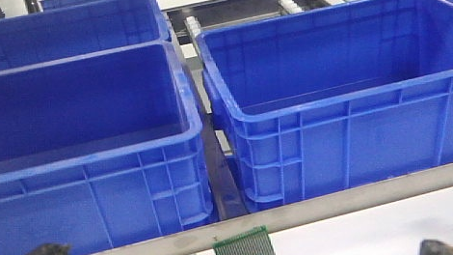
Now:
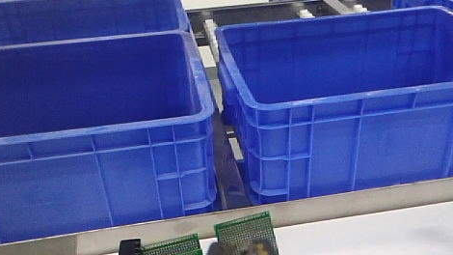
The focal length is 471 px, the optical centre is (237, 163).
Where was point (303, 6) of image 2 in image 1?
out of view
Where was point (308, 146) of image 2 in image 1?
[299, 150]
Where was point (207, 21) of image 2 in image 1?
[188, 19]
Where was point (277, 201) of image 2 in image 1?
[273, 206]
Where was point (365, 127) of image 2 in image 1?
[354, 127]
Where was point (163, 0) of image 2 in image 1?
[141, 5]
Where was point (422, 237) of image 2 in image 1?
[419, 229]
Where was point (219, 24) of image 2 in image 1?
[200, 22]
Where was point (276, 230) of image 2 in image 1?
[274, 237]
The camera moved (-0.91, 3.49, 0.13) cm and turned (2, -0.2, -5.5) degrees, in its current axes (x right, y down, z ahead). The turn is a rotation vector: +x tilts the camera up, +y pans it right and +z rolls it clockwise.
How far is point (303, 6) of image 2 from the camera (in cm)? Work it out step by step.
Same point in image 1: out of view, so can't triangulate
Depth ≈ 145.2 cm
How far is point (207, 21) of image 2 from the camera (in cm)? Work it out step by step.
Same point in image 1: (188, 19)
Lens distortion: small
Corrected for the turn = (188, 19) rotated by (-2, 0.2, 5.5) degrees = (203, 33)
Shift in y = 33 - 21 = 12 px
Pixels from centre = 33 - 163 = -130 px
Depth = (focal length × move down - pixels from centre × move ahead) / shift = (471 × 3.49 - (-130) × 0.13) / 12 = (1643.79 - (-16.9)) / 12 = 1660.69 / 12 = 138.4 cm
